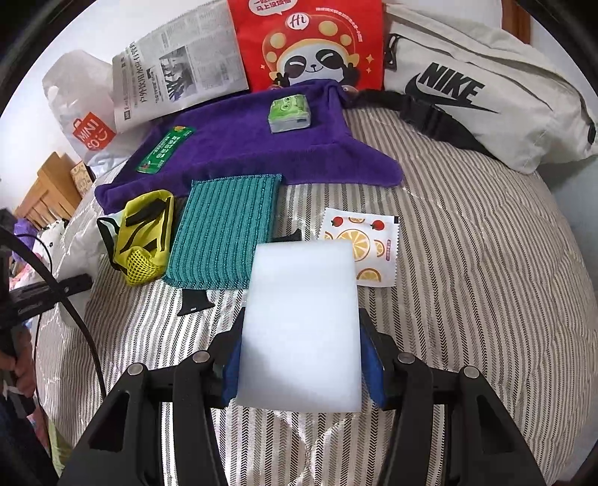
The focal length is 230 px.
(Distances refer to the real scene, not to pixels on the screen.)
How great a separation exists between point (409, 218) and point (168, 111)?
43.5 cm

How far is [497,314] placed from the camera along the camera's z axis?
122mm

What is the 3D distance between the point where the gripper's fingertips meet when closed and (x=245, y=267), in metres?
0.055

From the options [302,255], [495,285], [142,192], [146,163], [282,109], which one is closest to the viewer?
[302,255]

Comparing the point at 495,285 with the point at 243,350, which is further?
the point at 495,285

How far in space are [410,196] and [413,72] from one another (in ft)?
0.702

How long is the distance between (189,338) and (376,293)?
13.9cm

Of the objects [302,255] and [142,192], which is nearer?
[302,255]

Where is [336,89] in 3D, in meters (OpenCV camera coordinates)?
(0.048, -0.243, 0.275)

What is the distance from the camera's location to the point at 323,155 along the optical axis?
19.1 centimetres

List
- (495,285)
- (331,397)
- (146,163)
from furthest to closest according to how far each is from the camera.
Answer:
(146,163), (495,285), (331,397)

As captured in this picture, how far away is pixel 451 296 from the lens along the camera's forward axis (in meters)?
0.139

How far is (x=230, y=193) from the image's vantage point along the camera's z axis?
0.193 meters

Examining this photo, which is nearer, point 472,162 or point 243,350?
point 243,350

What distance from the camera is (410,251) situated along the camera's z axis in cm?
16.3

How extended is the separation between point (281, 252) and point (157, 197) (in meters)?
0.186

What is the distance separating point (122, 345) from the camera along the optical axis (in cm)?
14.9

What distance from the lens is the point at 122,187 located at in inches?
8.80

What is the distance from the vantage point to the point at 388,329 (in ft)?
0.445

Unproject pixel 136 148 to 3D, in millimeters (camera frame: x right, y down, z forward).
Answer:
(-357, -227, 357)

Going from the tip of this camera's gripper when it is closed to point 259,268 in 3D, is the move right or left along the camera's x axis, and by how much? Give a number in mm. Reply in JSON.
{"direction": "left", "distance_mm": 22}

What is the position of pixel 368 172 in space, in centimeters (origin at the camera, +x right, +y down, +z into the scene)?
(5.9, -7.4, 19.4)

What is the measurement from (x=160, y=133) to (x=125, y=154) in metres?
0.128

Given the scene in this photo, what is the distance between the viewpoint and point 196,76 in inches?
10.93

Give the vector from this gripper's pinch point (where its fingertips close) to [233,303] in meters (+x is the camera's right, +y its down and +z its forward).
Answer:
(-0.053, -0.001, 0.031)

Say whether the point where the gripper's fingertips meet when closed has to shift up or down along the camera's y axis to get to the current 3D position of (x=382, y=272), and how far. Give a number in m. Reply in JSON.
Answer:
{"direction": "up", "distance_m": 0.023}

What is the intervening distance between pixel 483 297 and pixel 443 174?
0.140 m
